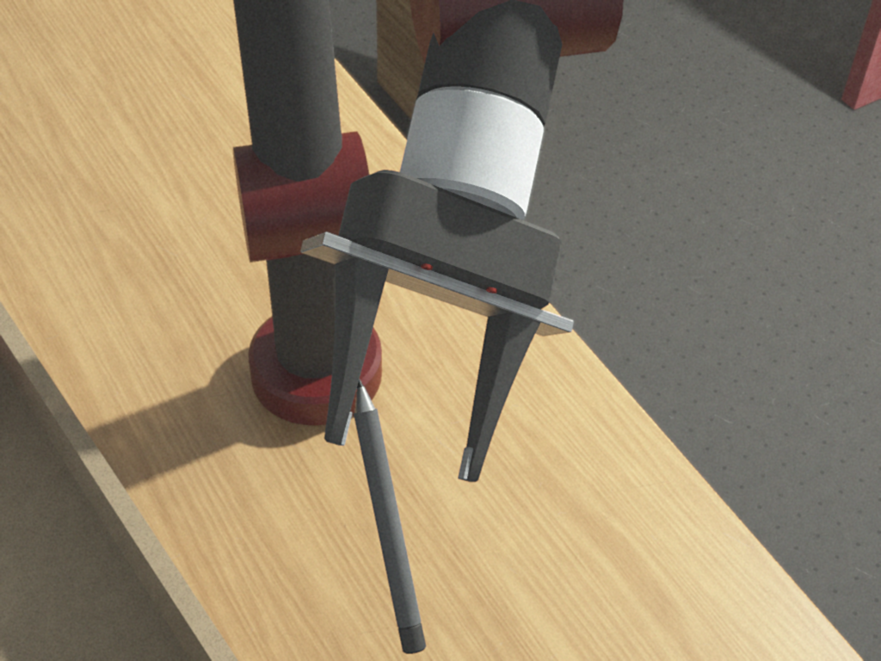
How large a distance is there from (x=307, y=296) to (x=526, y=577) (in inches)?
10.06

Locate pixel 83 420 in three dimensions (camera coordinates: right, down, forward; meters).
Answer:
(-0.277, 0.070, 1.042)

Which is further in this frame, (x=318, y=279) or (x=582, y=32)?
(x=318, y=279)

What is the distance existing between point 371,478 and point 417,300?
1.845 ft

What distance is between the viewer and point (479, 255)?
0.591 m

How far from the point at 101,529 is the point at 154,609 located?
0.080 meters

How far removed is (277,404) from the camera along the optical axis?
3.380 feet

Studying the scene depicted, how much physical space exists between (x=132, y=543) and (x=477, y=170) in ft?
1.436

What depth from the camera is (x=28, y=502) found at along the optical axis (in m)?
0.988

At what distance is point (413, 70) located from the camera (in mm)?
2150

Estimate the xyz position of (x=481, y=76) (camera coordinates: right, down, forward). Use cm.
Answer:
(1.8, -11.3, 59.4)

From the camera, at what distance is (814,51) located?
93.90 inches

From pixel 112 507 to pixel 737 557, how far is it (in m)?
0.446

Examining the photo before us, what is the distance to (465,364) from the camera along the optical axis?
1088 millimetres

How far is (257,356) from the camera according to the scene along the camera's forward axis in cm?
104.3

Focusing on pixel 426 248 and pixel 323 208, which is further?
pixel 323 208

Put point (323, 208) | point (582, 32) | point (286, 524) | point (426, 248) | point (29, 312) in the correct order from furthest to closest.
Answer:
point (29, 312), point (286, 524), point (323, 208), point (582, 32), point (426, 248)

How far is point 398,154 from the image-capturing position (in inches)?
49.29

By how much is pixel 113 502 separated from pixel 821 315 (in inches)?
52.32

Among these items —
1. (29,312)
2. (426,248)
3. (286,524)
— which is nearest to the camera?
(426,248)

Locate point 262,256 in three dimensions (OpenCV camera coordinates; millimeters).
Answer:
(-121, -50, 910)

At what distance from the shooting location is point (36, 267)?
45.18 inches
